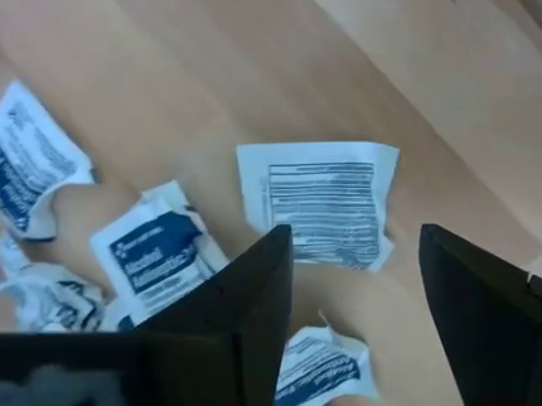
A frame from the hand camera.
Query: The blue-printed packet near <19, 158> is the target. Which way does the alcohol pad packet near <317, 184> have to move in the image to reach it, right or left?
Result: left
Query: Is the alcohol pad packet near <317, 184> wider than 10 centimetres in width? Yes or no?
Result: no
